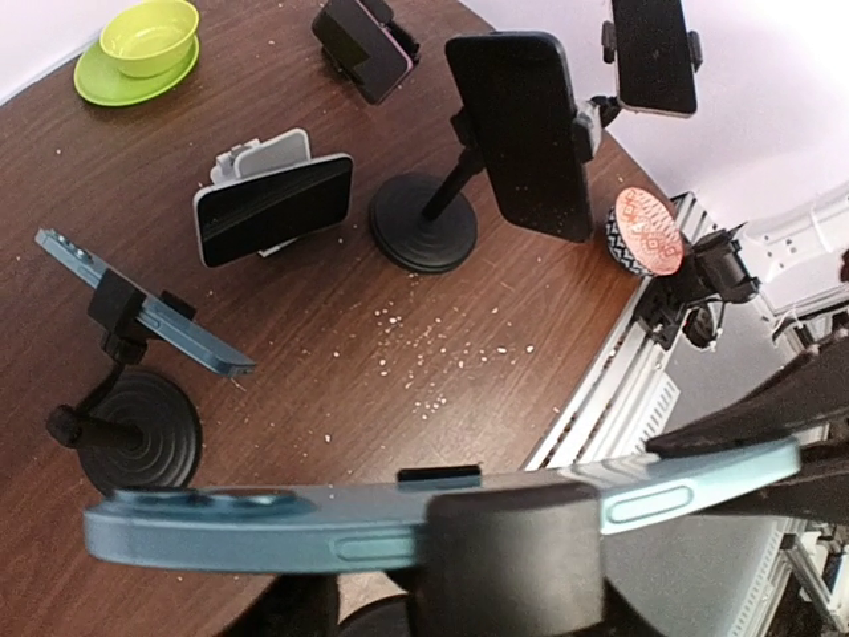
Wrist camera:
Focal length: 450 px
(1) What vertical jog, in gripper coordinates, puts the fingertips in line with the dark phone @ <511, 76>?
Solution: up: 12.3 centimetres
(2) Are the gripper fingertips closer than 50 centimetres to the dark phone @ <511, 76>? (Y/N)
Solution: Y
